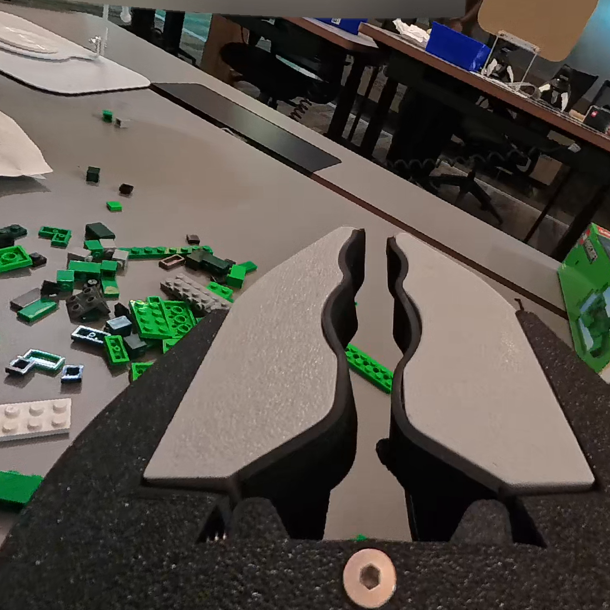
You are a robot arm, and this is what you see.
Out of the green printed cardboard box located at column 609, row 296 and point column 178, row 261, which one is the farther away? green printed cardboard box located at column 609, row 296
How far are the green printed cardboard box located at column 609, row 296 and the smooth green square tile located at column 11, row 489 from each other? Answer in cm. 43.2
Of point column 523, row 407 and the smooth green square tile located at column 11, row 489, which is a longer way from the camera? smooth green square tile located at column 11, row 489
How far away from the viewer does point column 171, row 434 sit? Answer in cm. 7.5
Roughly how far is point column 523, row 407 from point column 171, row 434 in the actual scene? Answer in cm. 5.6
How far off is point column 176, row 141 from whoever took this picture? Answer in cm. 48.9
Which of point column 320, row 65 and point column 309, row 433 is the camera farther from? point column 320, row 65
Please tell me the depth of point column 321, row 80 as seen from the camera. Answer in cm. 190.8
